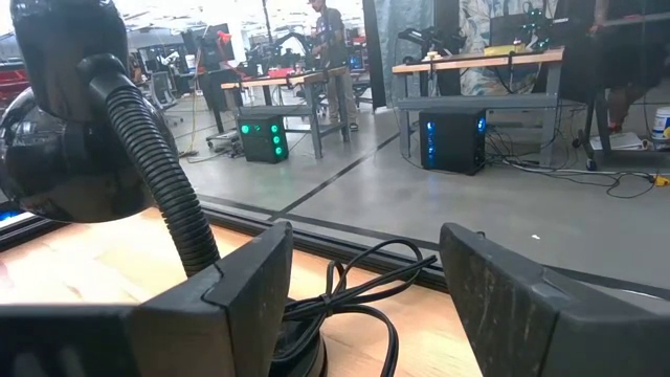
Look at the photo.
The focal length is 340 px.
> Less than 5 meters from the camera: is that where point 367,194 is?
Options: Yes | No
Yes
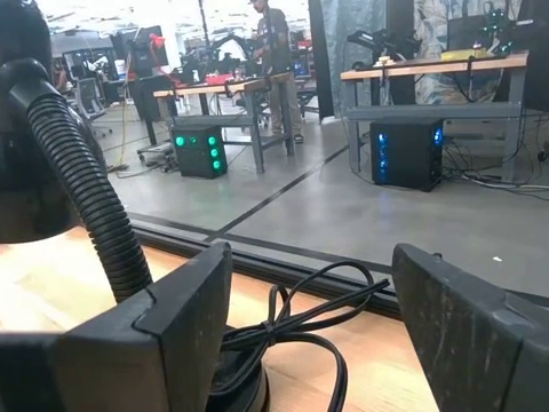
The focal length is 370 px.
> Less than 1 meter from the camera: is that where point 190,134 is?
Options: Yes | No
No
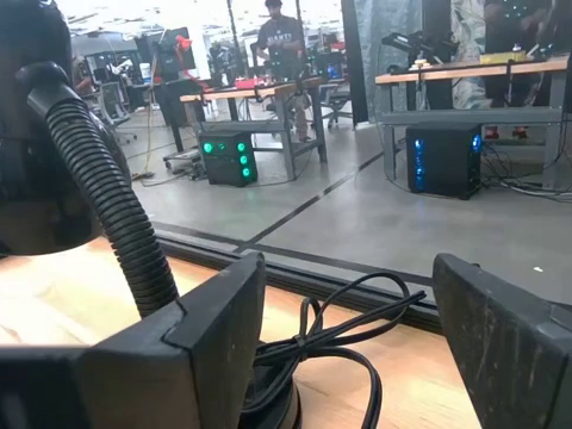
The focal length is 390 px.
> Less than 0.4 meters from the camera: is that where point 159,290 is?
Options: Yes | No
Yes
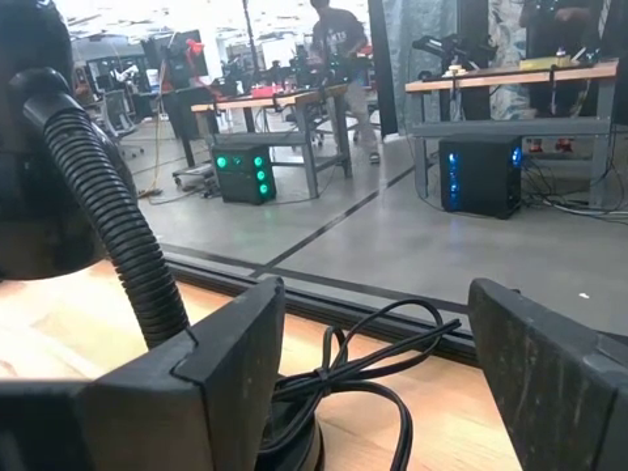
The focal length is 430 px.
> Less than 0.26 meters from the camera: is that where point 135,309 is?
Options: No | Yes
Yes
